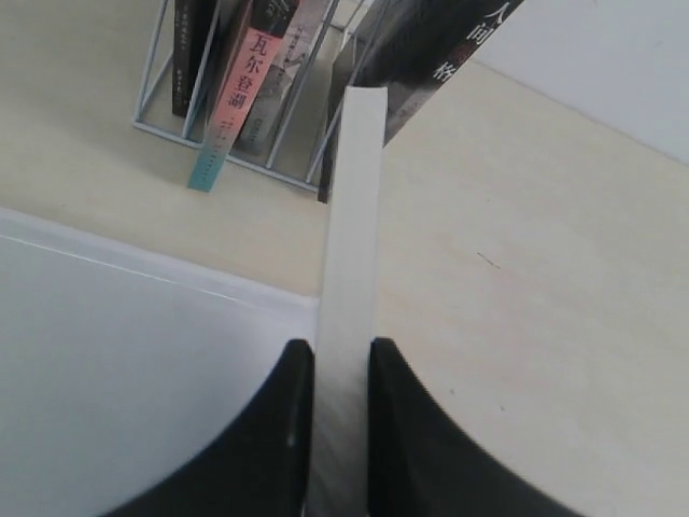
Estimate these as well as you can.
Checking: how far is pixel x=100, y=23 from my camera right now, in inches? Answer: That's 16.0 inches.
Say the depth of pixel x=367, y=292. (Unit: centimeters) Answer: Depth: 11.7 centimeters.
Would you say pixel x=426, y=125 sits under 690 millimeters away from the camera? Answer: Yes.
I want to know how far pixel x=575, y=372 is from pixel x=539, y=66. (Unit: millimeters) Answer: Close to 308 millimeters.
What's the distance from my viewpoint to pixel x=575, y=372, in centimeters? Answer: Its depth is about 41.0 centimeters.
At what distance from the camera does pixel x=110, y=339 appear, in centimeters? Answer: About 30.1 centimeters.
